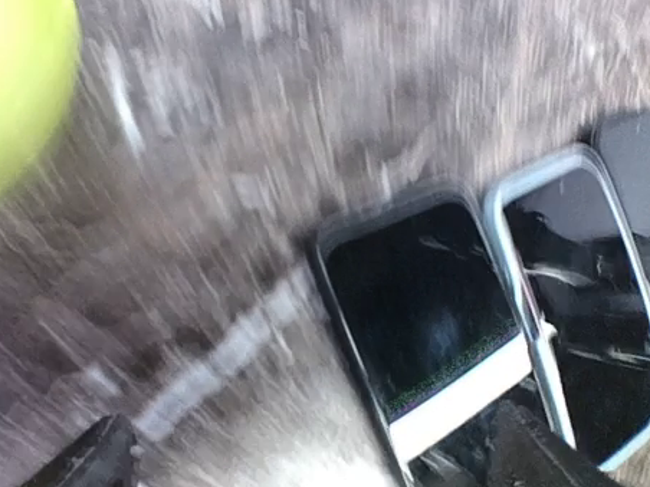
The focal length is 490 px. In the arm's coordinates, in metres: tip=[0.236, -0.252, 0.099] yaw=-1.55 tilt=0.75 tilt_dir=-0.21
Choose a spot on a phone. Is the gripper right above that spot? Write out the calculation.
Phone: at (412, 289)
Going straight down, the gripper lands at: (264, 394)
Offset right in the picture ≈ 0.057 m
Offset up in the picture ≈ 0.040 m
Picture right, in the arm's axes = (cos(yaw), sin(yaw)) = (cos(-1.55), sin(-1.55)) = (0.021, -1.000)
Picture up, in the arm's axes = (-sin(yaw), cos(yaw)) = (1.000, 0.021)
Move = offset right · picture right + offset up · picture up = 0.057 · (0.021, -1.000) + 0.040 · (1.000, 0.021) = (0.041, -0.056) m
Goal = tip + move = (0.236, -0.252) + (0.041, -0.056) = (0.277, -0.308) m
Distance to move = √(0.041² + (-0.056)²) = 0.069 m
Lined up (within 0.02 m)? 0.069 ≥ 0.02, so no
